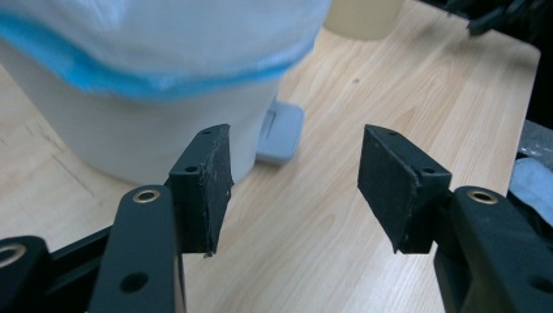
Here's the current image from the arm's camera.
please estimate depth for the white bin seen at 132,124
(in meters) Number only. 0.171
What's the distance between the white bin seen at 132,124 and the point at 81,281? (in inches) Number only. 5.0
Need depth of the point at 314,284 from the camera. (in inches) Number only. 8.3
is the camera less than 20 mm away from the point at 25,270 no
